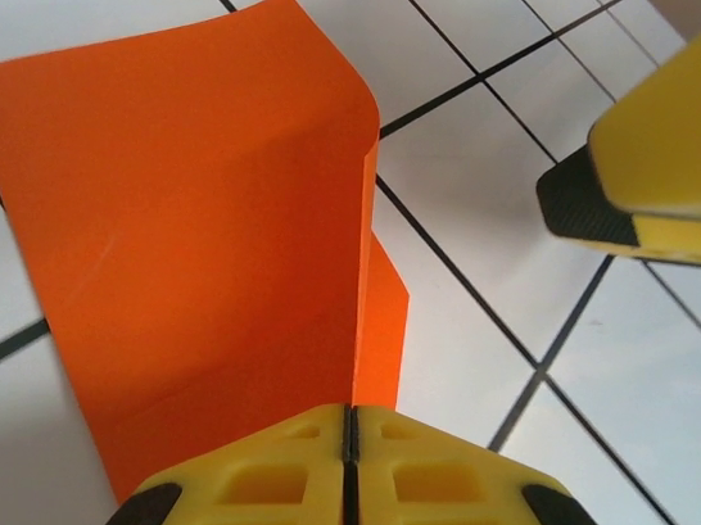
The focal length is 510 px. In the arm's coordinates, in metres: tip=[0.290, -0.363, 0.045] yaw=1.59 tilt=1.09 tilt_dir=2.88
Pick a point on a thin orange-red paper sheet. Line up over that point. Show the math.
Thin orange-red paper sheet: pixel (185, 170)
Going straight down, the gripper lands at: (279, 458)
Error right in the picture ≈ -0.035 m
Error up in the picture ≈ 0.073 m
Picture right, in the arm's axes = (cos(yaw), sin(yaw)) = (cos(1.59), sin(1.59)) = (-0.019, 1.000)
Picture up, in the arm's axes = (-sin(yaw), cos(yaw)) = (-1.000, -0.019)
Move = error right * picture right + error up * picture up = -0.035 * (-0.019, 1.000) + 0.073 * (-1.000, -0.019) = (-0.072, -0.036) m
Goal = tip + move = (0.290, -0.363) + (-0.072, -0.036) = (0.218, -0.399) m
Distance to move = sqrt((-0.072)^2 + (-0.036)^2) = 0.080 m
Lined up before the move (within 0.02 m)? 0.080 >= 0.02, so no
